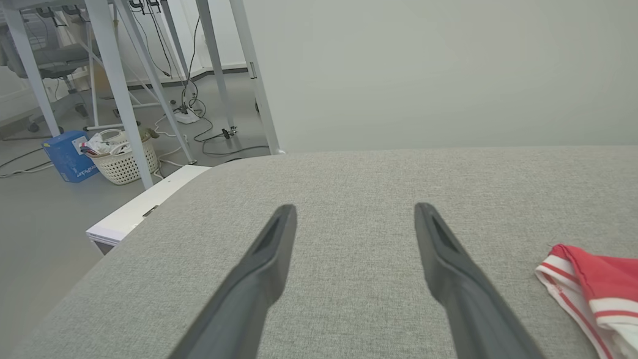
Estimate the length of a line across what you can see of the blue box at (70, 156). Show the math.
Physical size: about 22.1 cm
Endpoints: (61, 135), (82, 180)
Size in pixels = sqrt((82 - 61)^2 + (180 - 135)^2) = 50 px
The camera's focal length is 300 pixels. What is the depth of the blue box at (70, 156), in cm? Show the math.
Distance = focal length * physical size / size in pixels = 300 * 22.1 / 50 = 132.6 cm
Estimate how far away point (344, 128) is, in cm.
69.8
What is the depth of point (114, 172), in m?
1.270
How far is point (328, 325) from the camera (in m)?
0.215
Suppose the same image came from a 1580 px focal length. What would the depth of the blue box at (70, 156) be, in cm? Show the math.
Distance = focal length * physical size / size in pixels = 1580 * 22.1 / 50 = 698.4 cm
